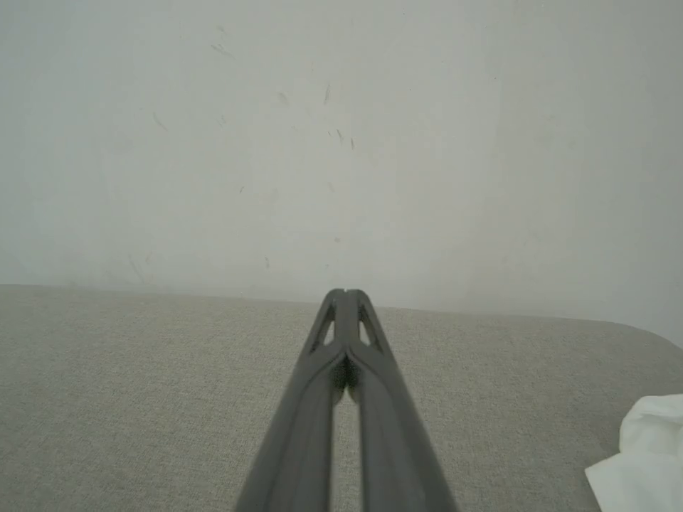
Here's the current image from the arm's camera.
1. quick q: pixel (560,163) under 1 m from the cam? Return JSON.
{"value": true}
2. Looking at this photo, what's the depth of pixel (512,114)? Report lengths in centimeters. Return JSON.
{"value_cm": 49.0}
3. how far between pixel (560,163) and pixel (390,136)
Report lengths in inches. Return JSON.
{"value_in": 9.7}
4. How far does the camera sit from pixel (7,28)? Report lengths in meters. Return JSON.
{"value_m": 0.552}
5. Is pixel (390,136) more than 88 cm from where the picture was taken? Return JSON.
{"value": false}
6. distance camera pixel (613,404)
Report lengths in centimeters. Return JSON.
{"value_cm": 27.8}
